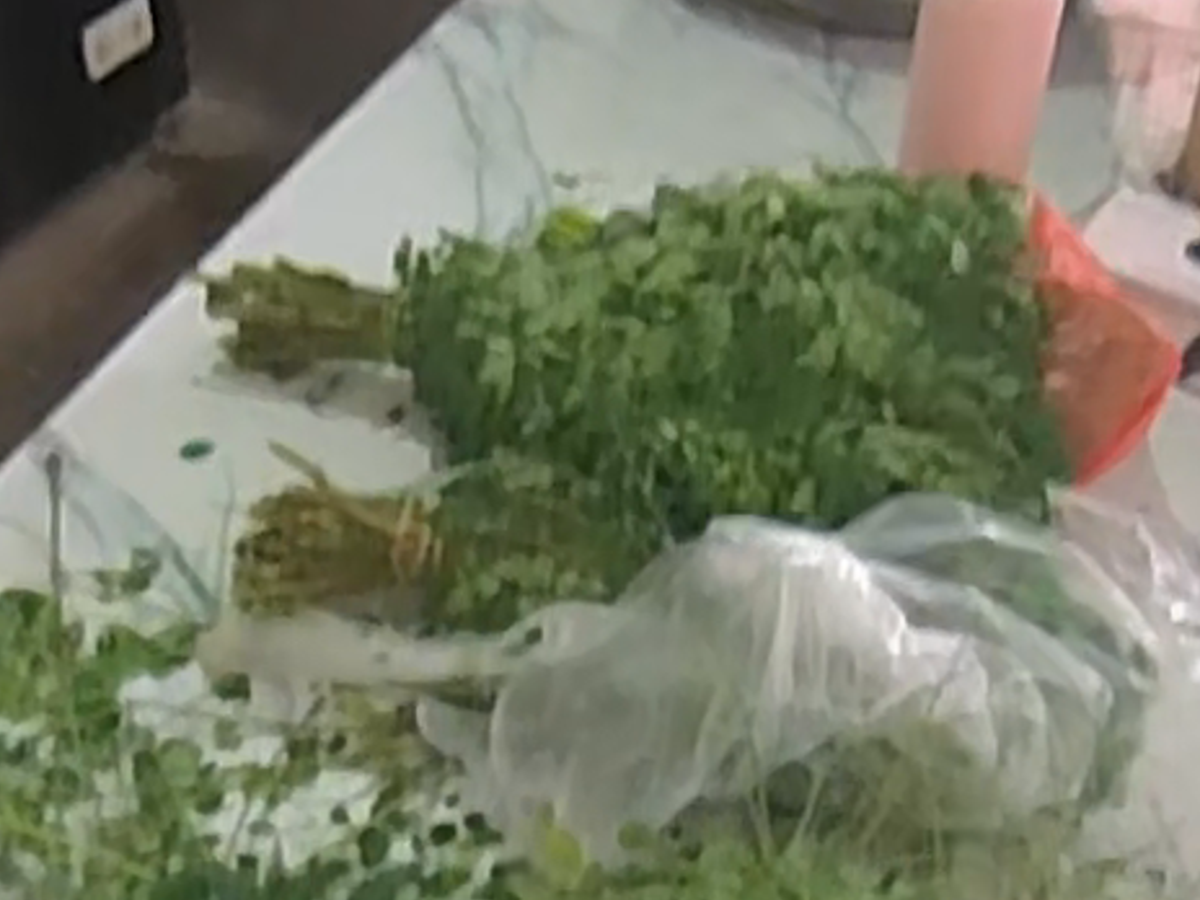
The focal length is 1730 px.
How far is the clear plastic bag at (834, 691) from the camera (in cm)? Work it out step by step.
Opposite edges: (420, 710), (1157, 652)
Actual size ≈ 34.5 cm
Size in pixels = sqrt((1157 - 420)^2 + (710 - 652)^2) = 739 px
Depth = focal length * actual size / size in pixels = 1730 * 34.5 / 739 = 80.8 cm
